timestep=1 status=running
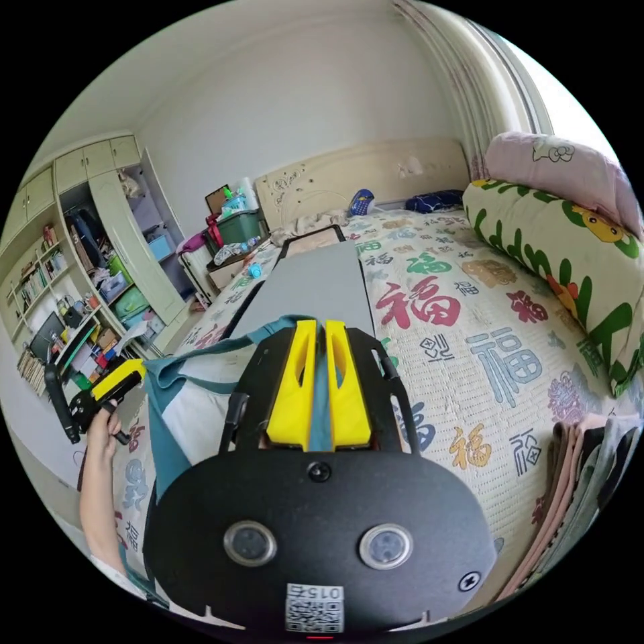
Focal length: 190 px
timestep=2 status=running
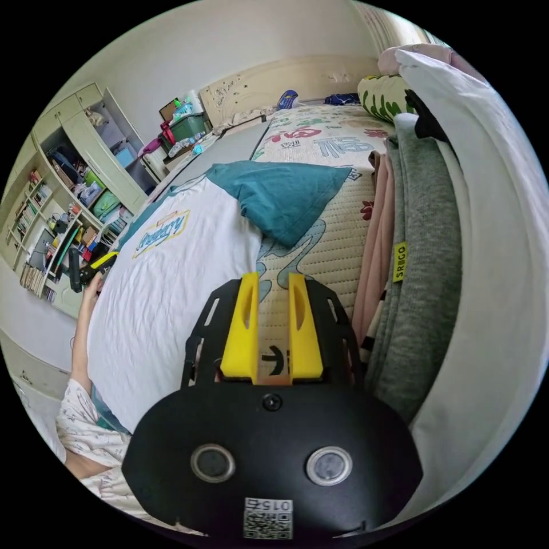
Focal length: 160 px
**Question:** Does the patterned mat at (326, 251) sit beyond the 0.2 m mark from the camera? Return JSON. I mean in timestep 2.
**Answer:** {"answer": true}

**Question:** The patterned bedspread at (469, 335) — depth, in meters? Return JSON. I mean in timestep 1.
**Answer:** {"answer_m": 0.42}

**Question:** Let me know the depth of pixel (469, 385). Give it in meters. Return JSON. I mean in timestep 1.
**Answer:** {"answer_m": 0.33}

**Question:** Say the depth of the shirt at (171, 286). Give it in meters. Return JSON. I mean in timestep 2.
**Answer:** {"answer_m": 0.32}

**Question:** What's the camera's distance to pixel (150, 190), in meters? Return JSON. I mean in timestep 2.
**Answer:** {"answer_m": 2.60}

